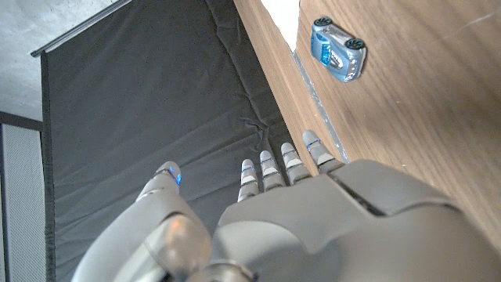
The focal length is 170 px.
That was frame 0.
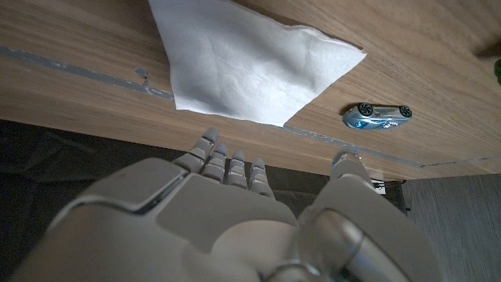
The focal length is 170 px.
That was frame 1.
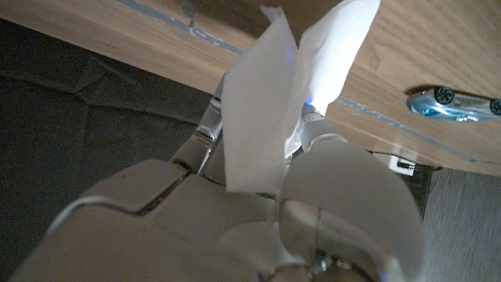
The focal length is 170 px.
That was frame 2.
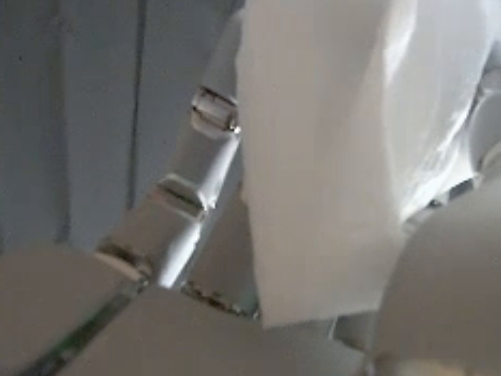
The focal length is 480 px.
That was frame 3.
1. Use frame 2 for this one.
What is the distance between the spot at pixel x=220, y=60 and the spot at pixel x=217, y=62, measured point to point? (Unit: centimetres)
The distance is about 1.0 cm.
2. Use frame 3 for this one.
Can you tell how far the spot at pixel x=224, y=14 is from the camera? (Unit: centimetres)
Depth: 61.2 cm.
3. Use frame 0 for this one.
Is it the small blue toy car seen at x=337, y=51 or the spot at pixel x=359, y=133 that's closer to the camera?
Going with the small blue toy car seen at x=337, y=51.
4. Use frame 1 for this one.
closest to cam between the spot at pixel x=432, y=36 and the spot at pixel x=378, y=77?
the spot at pixel x=432, y=36
